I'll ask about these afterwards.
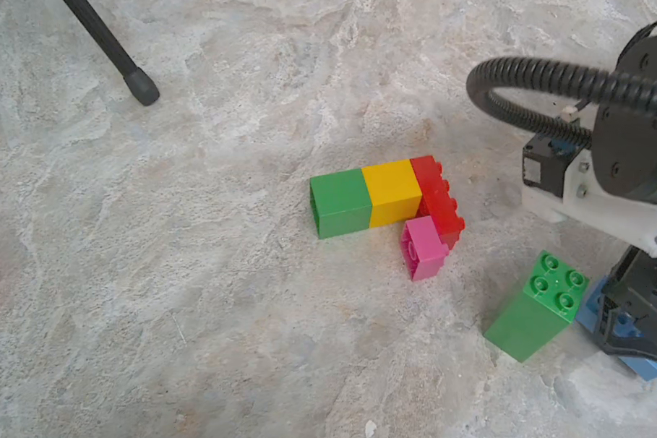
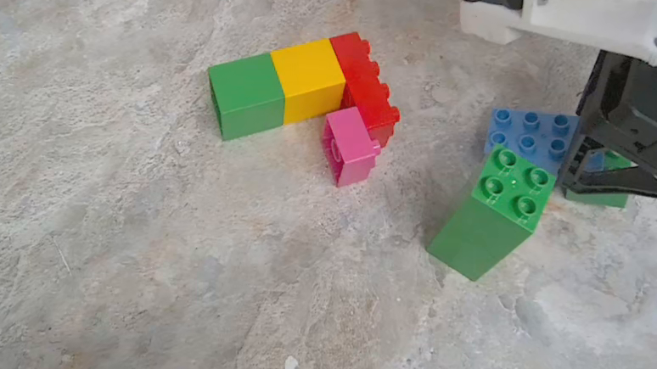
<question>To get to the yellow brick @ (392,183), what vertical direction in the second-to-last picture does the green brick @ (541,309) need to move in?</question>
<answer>Up</answer>
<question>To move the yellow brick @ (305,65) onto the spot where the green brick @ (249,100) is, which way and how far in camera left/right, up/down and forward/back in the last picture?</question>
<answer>Left 32 mm, down 20 mm and back 13 mm</answer>
